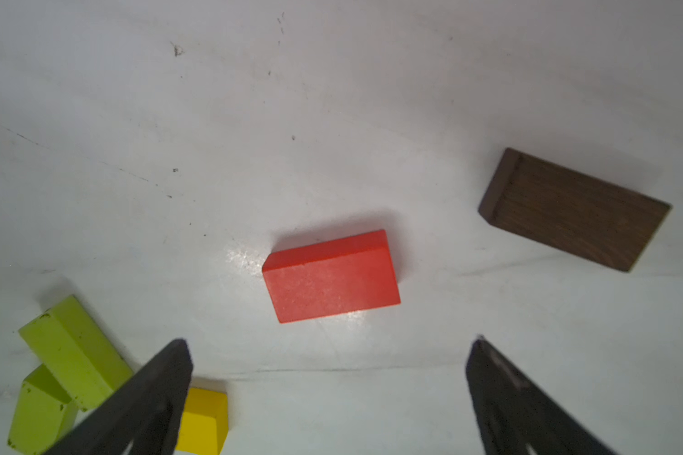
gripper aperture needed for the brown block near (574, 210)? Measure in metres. 0.029
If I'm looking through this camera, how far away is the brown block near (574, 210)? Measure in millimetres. 120
